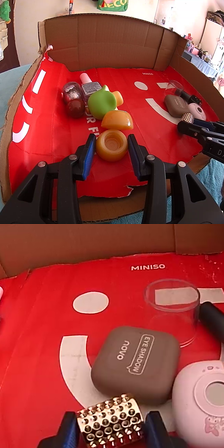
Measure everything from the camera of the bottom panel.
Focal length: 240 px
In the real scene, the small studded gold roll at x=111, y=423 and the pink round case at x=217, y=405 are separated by 5.2 centimetres, point to point.
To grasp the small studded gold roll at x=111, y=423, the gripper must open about 3.1 centimetres.
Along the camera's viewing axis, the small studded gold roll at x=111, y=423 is 11.1 centimetres out.
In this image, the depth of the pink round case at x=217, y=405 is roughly 10.3 centimetres.
